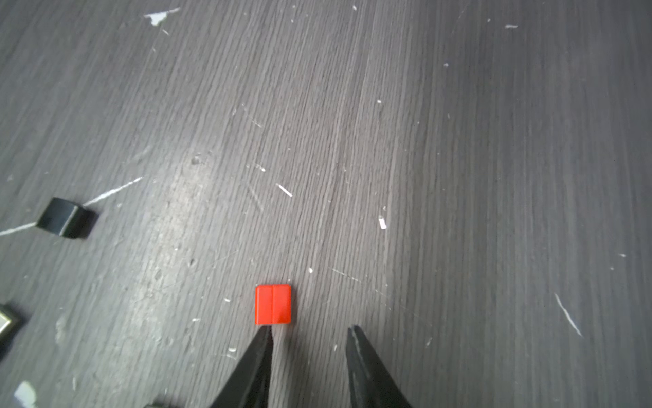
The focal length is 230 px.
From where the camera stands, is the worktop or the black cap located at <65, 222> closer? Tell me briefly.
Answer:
Pretty sure it's the black cap.
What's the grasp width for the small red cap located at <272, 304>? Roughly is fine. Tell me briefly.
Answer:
Something like 17 millimetres.
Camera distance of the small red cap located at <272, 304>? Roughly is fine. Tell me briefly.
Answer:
It's about 110 millimetres away.
